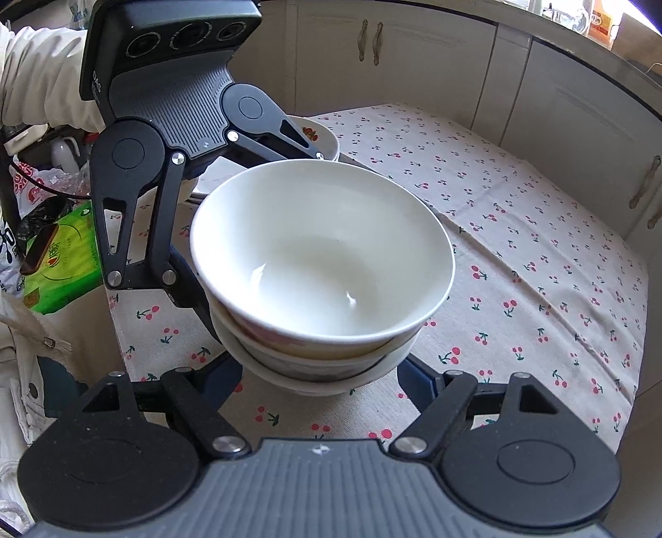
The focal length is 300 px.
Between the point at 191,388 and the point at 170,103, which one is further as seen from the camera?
the point at 170,103

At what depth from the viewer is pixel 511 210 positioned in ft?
1.028

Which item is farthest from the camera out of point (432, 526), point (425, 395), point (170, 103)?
point (170, 103)

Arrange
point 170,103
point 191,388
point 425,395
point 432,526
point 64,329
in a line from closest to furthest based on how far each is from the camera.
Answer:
point 432,526, point 191,388, point 425,395, point 170,103, point 64,329

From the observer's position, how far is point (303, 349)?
91 millimetres

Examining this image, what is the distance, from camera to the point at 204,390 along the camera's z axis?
9.9cm

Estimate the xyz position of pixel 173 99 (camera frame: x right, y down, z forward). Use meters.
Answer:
(-0.084, -0.105, 0.138)

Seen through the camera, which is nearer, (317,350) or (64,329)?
(317,350)

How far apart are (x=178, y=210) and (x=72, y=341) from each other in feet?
0.732

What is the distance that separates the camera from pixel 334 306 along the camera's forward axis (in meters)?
0.145

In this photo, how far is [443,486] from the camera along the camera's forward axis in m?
0.042

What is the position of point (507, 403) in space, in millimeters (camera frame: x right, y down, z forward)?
(51, 32, 68)

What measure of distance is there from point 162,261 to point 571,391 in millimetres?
292

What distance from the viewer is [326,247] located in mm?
157

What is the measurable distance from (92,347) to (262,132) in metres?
0.311

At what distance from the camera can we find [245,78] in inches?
51.06

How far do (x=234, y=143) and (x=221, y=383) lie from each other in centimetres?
13.4

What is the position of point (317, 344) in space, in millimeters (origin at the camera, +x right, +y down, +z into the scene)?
(-1, 17, 88)

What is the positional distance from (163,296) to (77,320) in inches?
8.95

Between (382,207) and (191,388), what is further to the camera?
(382,207)

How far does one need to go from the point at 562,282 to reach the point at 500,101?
54.5cm

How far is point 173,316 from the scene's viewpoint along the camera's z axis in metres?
0.204

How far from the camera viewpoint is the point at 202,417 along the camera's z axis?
0.067 m
